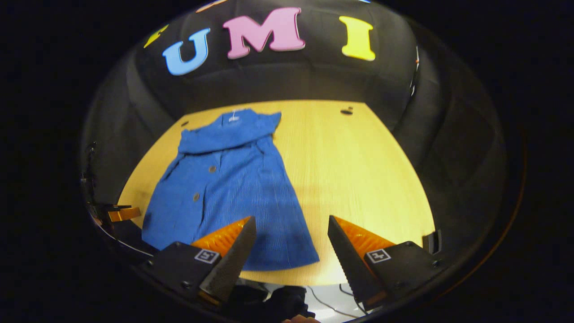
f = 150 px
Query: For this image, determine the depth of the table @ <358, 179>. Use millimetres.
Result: Measured from the camera, the table @ <358, 179> is 295 millimeters away.
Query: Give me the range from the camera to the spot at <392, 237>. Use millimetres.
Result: The range from the camera to the spot at <392, 237> is 188 millimeters.
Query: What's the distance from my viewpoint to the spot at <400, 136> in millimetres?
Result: The spot at <400, 136> sits 675 millimeters from the camera.
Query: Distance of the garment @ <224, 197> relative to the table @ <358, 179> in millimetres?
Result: The distance separating the table @ <358, 179> and the garment @ <224, 197> is roughly 295 millimeters.
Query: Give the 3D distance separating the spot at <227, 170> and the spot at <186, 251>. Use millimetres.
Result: The spot at <227, 170> and the spot at <186, 251> are 271 millimeters apart.
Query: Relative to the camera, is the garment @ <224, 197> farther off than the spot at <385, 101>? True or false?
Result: false
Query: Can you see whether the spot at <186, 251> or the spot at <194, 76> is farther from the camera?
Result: Of the two, the spot at <186, 251> and the spot at <194, 76>, the farther is the spot at <194, 76>.
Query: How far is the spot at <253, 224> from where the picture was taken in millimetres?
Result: The spot at <253, 224> sits 143 millimeters from the camera.
